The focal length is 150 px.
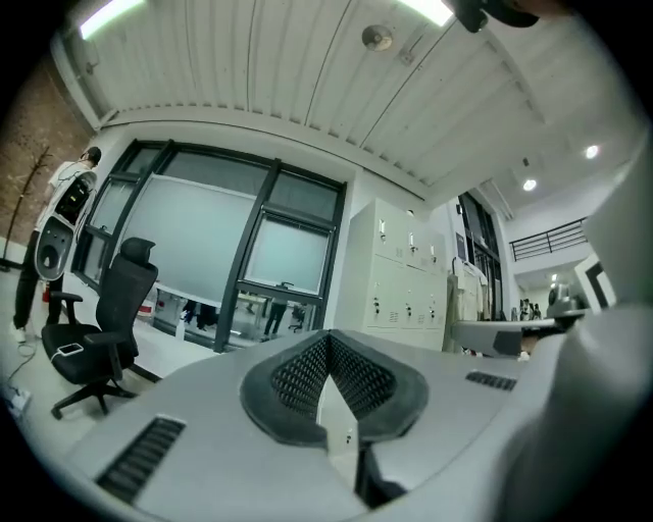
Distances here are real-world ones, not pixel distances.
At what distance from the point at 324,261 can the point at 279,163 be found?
4.374 ft

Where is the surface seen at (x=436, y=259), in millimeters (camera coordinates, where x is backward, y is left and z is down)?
(-1189, -972, -4)

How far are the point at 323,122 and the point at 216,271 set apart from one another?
1.986 m

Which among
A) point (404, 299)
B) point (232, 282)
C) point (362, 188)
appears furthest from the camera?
point (362, 188)

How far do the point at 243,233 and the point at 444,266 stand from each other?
1914 mm

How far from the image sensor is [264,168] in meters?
1.708

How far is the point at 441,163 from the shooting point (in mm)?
1536

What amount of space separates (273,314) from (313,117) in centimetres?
221.6

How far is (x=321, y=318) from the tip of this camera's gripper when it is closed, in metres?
1.466

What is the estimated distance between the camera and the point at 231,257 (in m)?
1.371

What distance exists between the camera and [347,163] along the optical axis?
167.4 cm

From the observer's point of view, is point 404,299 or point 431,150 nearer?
point 404,299

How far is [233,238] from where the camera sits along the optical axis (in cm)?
140.8

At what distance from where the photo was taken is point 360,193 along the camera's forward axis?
1.632 metres

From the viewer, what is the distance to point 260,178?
167.1 cm

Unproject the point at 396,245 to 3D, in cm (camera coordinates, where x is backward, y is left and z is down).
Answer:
(-104.4, -50.6, -10.6)

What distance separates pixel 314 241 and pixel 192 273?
4.314ft

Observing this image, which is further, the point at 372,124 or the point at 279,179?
the point at 279,179

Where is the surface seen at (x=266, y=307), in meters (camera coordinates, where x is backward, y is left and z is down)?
(-1.474, 0.600, 0.484)

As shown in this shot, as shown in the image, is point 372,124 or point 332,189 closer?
point 372,124

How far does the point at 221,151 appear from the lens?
4.858ft

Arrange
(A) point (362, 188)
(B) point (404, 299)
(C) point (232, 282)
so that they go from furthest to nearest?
(A) point (362, 188) → (C) point (232, 282) → (B) point (404, 299)

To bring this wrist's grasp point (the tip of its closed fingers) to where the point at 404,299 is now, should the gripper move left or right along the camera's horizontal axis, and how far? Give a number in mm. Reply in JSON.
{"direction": "right", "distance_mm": 529}

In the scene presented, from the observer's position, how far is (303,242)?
1679mm

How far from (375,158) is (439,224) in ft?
4.622

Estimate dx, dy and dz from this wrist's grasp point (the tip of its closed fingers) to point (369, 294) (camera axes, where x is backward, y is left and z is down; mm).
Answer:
(-782, -256, 152)

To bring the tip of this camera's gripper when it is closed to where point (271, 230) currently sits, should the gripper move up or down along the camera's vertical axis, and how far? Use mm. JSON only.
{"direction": "up", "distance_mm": 365}
